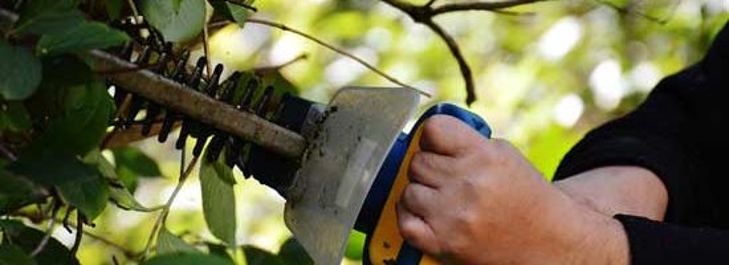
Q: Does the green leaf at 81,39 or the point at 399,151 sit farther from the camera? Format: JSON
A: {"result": "point at 399,151"}
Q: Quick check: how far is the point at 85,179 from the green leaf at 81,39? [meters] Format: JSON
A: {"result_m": 0.10}
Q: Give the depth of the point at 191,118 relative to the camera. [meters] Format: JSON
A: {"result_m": 1.91}
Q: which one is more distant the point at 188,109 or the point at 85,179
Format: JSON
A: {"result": "point at 188,109"}
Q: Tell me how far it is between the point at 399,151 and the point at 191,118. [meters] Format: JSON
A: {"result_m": 0.21}
